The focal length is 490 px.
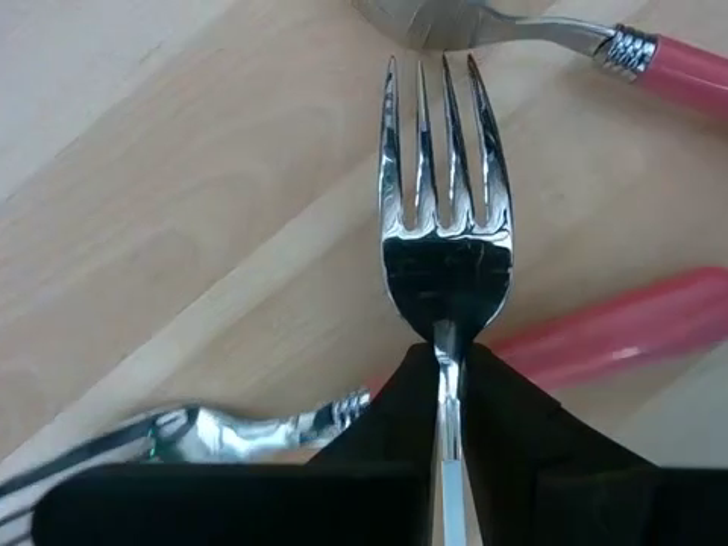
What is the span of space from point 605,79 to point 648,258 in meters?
0.046

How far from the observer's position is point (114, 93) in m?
0.122

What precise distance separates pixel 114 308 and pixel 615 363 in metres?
0.126

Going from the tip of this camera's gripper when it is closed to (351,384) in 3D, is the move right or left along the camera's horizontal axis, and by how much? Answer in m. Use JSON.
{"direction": "left", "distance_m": 0.021}

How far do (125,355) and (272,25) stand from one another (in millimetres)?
89

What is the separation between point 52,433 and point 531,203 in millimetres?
135

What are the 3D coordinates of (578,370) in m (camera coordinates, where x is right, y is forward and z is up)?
(0.053, 0.118, -0.024)

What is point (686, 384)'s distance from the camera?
0.404ft

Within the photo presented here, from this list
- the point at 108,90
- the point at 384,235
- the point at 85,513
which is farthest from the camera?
the point at 108,90

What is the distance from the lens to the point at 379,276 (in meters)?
0.123

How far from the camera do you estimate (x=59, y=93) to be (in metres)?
0.122

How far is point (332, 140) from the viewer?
0.397ft

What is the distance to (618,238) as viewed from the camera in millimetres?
120

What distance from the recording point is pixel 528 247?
0.121 metres

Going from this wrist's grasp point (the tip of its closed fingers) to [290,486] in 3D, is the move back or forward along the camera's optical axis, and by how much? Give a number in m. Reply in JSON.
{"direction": "back", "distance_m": 0.073}

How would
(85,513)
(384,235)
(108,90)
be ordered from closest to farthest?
(85,513)
(384,235)
(108,90)

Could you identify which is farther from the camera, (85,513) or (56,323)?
(56,323)

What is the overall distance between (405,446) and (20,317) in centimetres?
11.3

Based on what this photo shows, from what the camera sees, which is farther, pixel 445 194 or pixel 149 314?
pixel 149 314

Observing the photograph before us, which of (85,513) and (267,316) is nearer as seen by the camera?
(85,513)

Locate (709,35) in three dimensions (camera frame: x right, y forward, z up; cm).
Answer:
(8.6, 11.5, 5.9)

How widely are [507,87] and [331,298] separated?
0.068m

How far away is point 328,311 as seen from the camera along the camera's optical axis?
0.125m

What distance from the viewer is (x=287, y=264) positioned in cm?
12.4

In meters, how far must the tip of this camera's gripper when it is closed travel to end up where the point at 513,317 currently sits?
0.027

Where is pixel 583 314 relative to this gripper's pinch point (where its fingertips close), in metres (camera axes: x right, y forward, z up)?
(0.036, 0.010, 0.010)

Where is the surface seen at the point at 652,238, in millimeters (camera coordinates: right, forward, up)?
(74, 120, 9)
